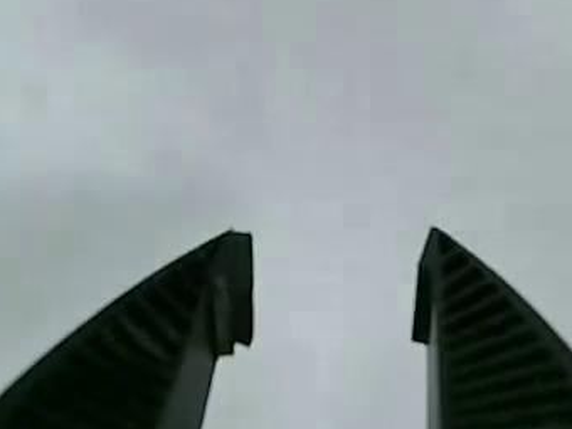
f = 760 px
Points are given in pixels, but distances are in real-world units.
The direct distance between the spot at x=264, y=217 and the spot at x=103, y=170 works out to 0.045 m.
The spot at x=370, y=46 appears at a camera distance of 0.183 m.
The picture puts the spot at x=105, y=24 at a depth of 0.189 m.
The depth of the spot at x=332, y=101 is 0.188 m.
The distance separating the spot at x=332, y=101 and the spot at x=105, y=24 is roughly 0.061 m.
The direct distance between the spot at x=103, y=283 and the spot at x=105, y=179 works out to 0.030 m.
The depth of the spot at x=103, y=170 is 0.202 m.
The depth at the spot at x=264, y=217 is 0.201 m.
